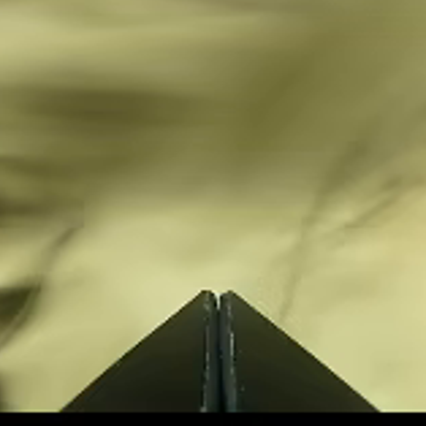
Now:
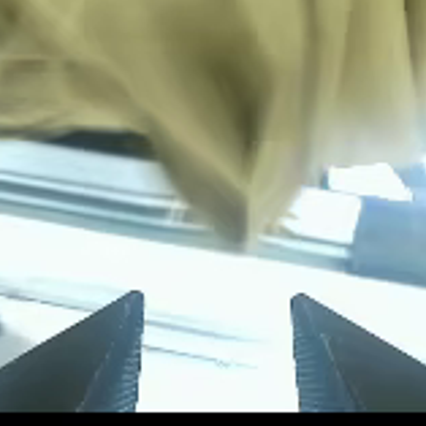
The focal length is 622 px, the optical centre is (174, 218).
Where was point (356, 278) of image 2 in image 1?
out of view
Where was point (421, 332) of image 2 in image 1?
out of view
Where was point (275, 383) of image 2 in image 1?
out of view
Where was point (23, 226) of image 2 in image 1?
out of view
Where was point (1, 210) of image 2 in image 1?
out of view
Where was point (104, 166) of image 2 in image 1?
out of view
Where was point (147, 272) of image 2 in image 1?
out of view
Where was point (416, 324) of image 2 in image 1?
out of view
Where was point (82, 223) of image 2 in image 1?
out of view
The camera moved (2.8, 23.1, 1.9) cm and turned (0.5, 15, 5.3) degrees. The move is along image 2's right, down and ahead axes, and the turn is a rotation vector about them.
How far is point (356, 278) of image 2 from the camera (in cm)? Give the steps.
In image 1: out of view, so can't triangulate
Estimated depth ≈ 32.3 cm
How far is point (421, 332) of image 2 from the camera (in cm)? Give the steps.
In image 1: out of view, so can't triangulate
Estimated depth ≈ 33.0 cm
